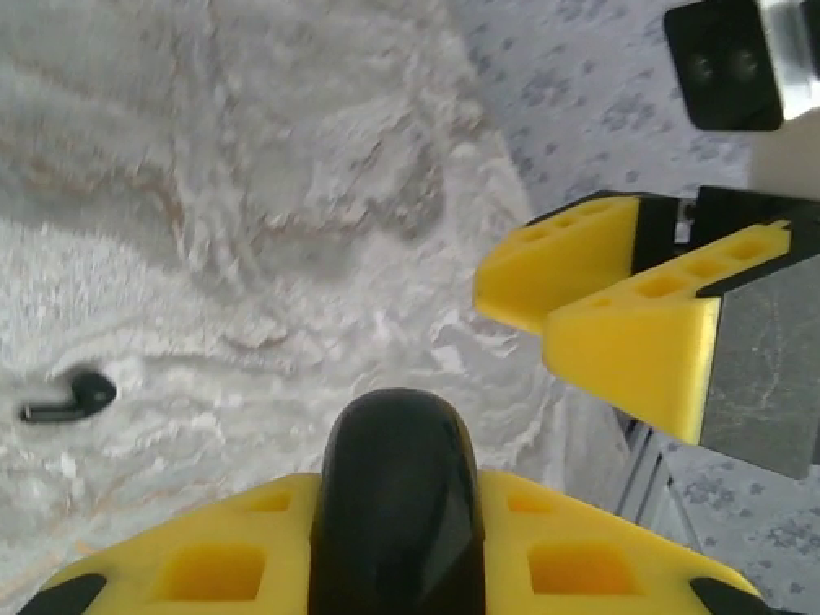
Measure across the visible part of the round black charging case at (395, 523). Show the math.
Real size ≈ 1.9 cm
Edge pixels: (313, 523), (482, 523)
Apparent size = 482 - 313 = 169 px
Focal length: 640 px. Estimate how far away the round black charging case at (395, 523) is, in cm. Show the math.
Depth = focal length × real size / apparent size = 640 × 1.9 / 169 = 7.2 cm
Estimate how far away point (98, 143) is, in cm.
27.5
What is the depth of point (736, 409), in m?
0.143
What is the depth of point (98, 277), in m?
0.257
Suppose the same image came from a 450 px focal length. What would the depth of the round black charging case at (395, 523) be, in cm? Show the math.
Depth = focal length × real size / apparent size = 450 × 1.9 / 169 = 5.1 cm
